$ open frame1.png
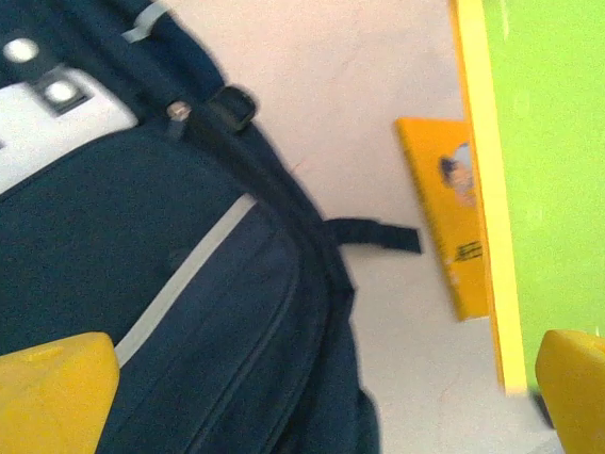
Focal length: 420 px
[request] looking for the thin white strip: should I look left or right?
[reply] left
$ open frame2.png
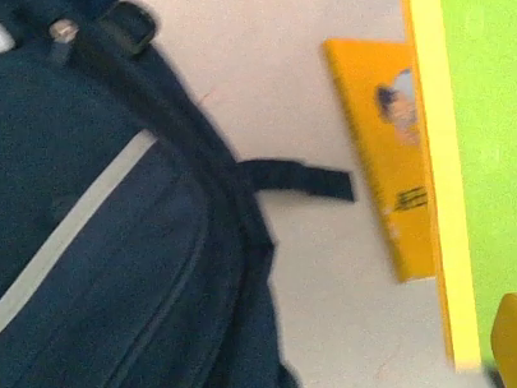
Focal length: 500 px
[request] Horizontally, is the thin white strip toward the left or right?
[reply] left
